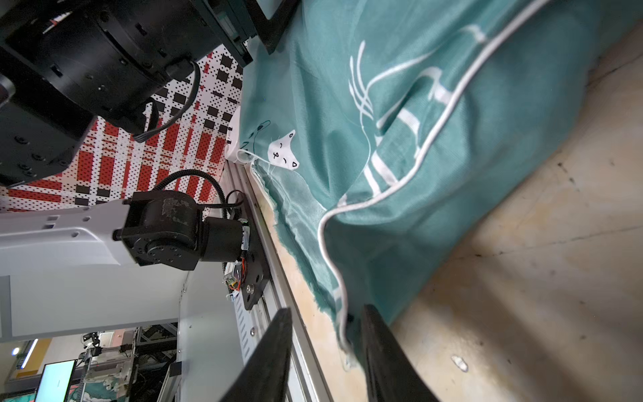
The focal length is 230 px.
Q1. Checking: how far is the surface at (x=586, y=95) from my camera right now, in mm? No need to be exact. Reply in plain English.
A1. The camera sees the surface at (x=586, y=95) at a depth of 97 millimeters.

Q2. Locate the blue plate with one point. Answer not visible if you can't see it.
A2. not visible

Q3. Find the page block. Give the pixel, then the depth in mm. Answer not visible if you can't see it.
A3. not visible

Q4. Who is nearer to the camera, the surface at (x=243, y=261) or the surface at (x=95, y=37)? Reply in plain English.
A4. Between the surface at (x=243, y=261) and the surface at (x=95, y=37), the one closer to the camera is the surface at (x=95, y=37).

